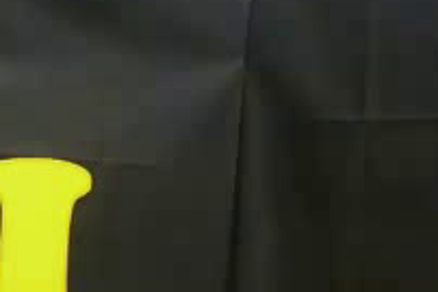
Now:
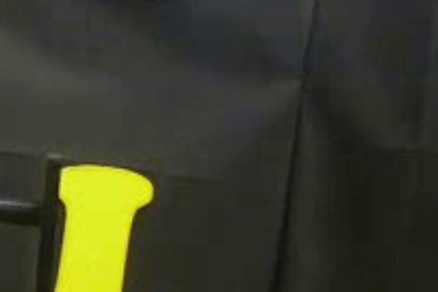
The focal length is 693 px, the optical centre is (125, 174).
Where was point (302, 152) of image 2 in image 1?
[249, 133]
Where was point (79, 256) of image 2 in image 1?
[17, 250]
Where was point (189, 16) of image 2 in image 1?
[121, 1]
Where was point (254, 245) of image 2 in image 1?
[206, 232]
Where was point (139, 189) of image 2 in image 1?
[77, 179]
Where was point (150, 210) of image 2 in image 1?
[91, 200]
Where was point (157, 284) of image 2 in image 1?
[105, 276]
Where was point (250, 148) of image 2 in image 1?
[193, 132]
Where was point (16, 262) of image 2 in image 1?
out of view
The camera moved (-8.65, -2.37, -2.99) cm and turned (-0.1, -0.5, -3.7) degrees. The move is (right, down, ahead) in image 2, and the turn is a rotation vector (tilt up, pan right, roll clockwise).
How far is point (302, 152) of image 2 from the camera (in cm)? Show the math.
Same point in image 1: (249, 133)
Lens distortion: too large to triangulate
Depth by eye ≈ 121.7 cm
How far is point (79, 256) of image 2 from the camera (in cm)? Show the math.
Same point in image 1: (17, 250)
Lens distortion: too large to triangulate
Depth by eye ≈ 109.7 cm
